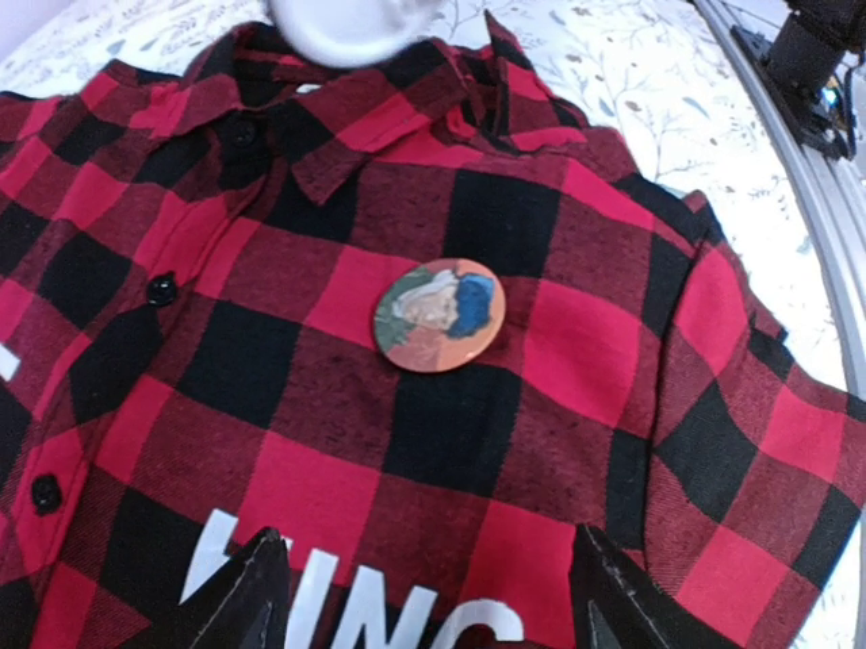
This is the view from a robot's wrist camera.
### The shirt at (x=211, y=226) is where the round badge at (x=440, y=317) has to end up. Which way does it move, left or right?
left

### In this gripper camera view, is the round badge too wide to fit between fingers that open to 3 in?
No.

